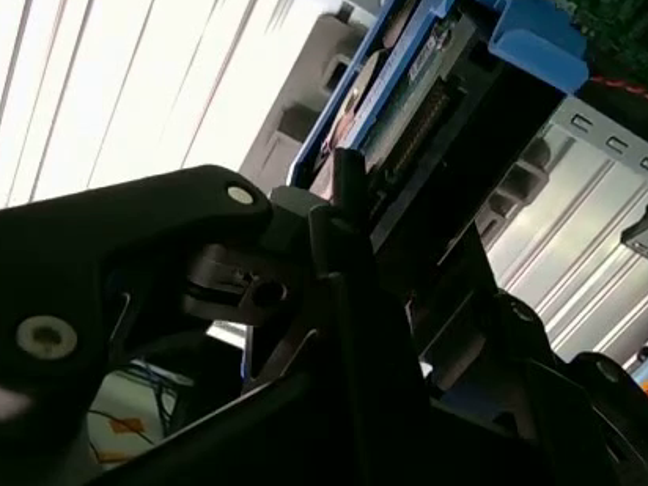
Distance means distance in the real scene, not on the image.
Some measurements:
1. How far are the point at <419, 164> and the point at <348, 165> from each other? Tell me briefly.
Approximately 16mm.
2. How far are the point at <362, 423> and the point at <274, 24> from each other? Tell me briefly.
Approximately 416mm.
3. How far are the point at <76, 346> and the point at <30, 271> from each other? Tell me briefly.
Approximately 14mm.
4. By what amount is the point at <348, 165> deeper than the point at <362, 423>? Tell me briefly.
Approximately 65mm.
